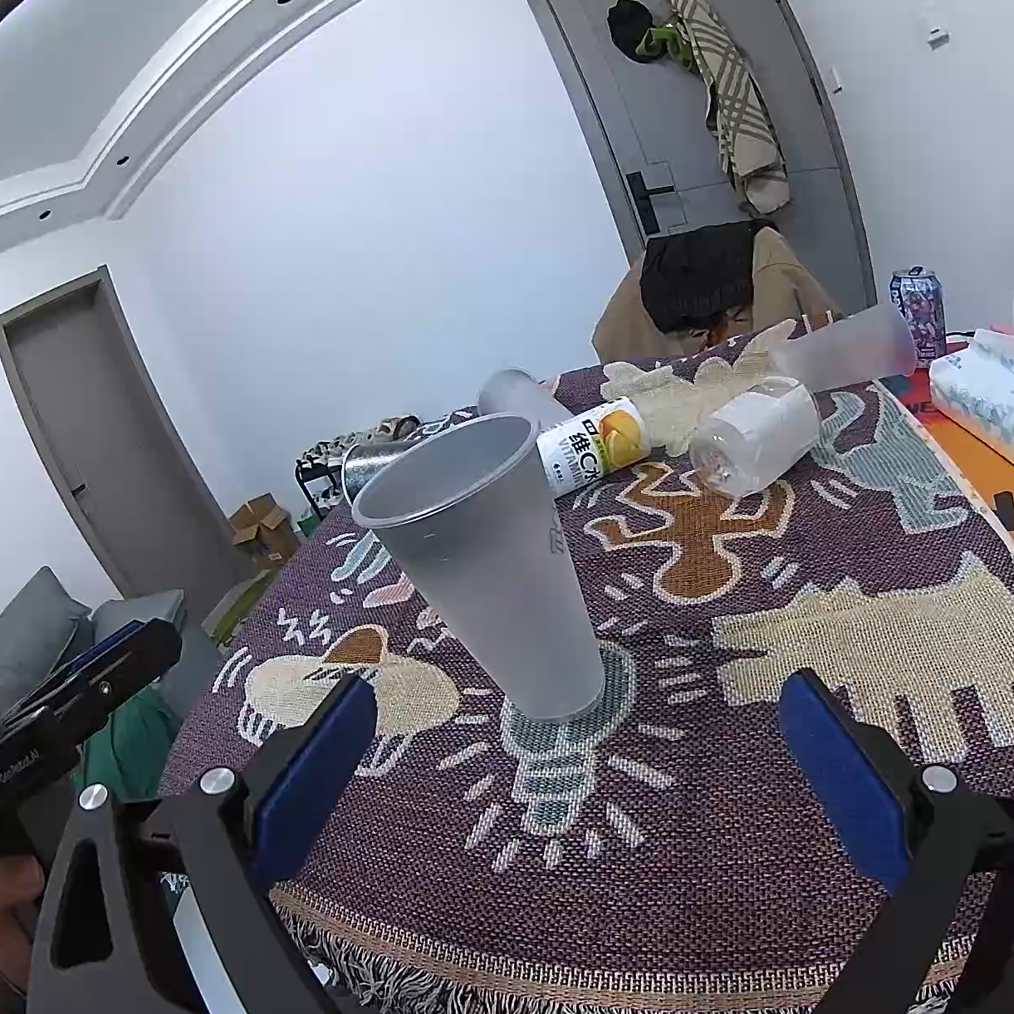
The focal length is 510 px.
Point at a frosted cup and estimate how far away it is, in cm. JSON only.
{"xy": [462, 507], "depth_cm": 17.7}
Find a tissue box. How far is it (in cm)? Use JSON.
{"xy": [992, 387], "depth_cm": 30.2}
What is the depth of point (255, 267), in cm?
175.0
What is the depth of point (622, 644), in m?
0.30
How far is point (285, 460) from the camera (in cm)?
233.5
